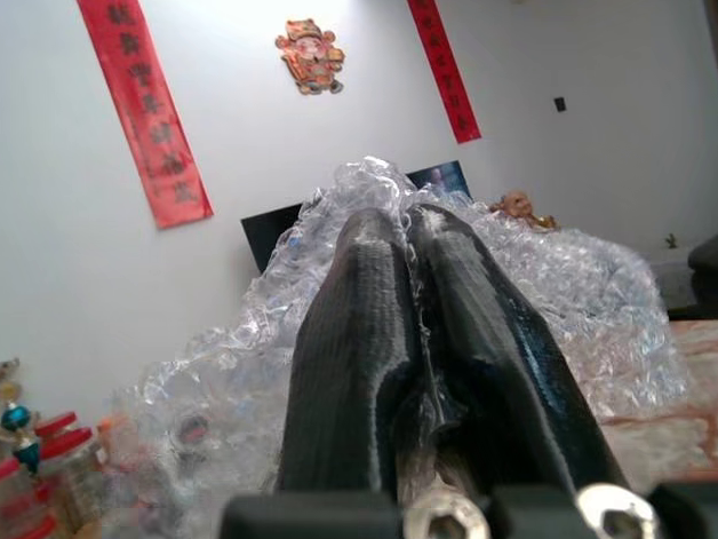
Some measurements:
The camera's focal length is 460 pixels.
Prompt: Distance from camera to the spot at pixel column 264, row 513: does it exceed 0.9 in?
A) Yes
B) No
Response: A)

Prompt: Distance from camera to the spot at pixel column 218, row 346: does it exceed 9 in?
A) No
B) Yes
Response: A)

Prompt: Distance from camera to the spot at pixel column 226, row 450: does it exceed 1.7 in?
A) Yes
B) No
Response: A)

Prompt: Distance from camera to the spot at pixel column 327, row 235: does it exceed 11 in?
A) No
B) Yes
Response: A)

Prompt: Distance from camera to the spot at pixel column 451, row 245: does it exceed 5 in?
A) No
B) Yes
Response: A)

